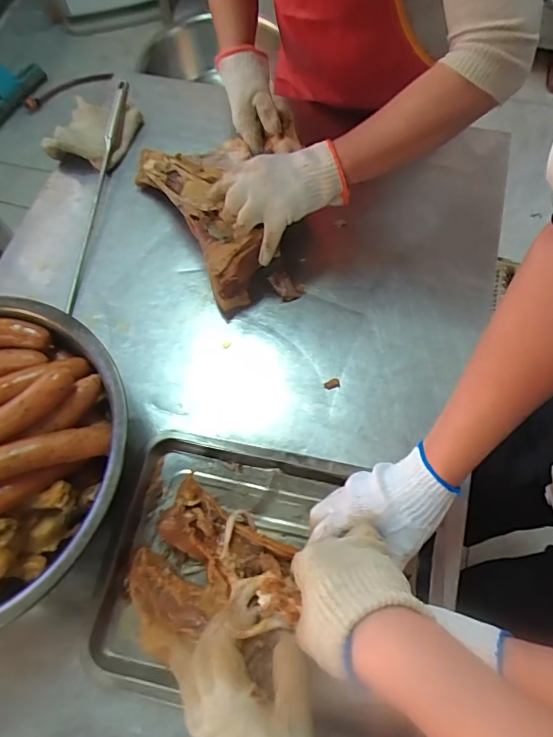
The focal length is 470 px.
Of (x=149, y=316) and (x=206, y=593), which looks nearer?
(x=206, y=593)

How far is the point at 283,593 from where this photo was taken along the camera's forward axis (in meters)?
0.409

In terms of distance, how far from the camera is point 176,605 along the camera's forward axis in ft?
1.535

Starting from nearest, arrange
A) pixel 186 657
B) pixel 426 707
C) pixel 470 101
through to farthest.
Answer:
1. pixel 426 707
2. pixel 186 657
3. pixel 470 101

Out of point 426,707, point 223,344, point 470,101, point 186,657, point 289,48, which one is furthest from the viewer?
point 289,48

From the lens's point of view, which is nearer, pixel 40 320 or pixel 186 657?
pixel 186 657

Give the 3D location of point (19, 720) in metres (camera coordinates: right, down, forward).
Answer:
(-0.254, 0.347, 0.463)

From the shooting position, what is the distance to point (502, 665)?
13.59 inches

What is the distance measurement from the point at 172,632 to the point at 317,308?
0.409m

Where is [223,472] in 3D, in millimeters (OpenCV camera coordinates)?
(-61, 120, 542)

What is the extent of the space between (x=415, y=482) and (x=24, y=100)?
2314 mm

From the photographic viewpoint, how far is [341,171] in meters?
0.543

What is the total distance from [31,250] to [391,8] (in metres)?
0.588

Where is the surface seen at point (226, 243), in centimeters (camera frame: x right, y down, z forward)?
(-6.5, -16.4, 61.4)

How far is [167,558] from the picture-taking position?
20.20 inches

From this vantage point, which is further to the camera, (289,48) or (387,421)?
(289,48)

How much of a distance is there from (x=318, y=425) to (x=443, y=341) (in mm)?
201

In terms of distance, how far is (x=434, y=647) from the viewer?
289 millimetres

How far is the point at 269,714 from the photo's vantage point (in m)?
0.348

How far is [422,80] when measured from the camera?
0.483 m

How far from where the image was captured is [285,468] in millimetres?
531

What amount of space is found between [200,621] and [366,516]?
0.626 feet

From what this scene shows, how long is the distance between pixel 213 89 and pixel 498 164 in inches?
19.69
